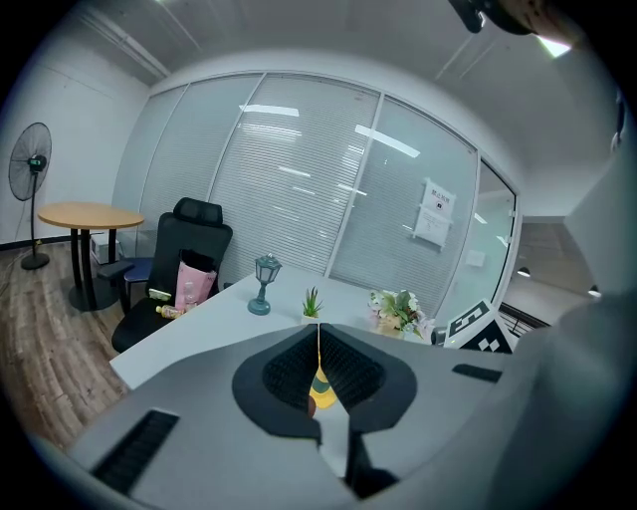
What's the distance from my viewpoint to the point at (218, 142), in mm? About 960 mm.
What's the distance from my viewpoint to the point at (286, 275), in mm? About 849 mm.
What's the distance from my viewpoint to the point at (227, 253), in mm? About 1090 mm.
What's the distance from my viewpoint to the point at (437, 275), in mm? About 1090 mm.
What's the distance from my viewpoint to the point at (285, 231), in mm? About 1061 mm.
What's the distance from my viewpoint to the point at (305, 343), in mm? About 84 mm.
